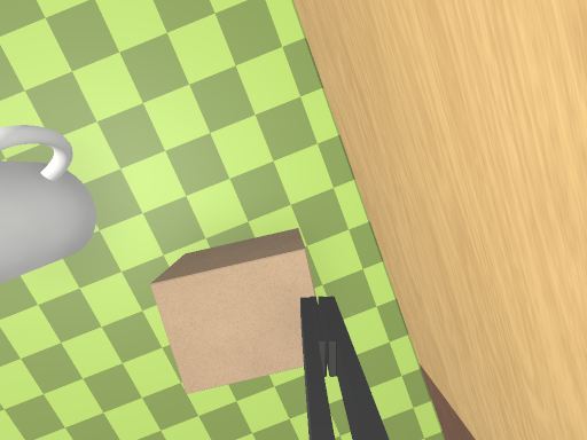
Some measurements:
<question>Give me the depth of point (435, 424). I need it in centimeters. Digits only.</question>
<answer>27.6</answer>
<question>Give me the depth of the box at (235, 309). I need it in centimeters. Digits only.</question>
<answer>17.5</answer>
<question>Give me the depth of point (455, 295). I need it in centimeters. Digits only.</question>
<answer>31.7</answer>
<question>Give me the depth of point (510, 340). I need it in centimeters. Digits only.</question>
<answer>24.6</answer>
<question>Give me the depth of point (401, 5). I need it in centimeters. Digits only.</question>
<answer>21.5</answer>
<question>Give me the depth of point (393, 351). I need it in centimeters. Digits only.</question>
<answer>26.0</answer>
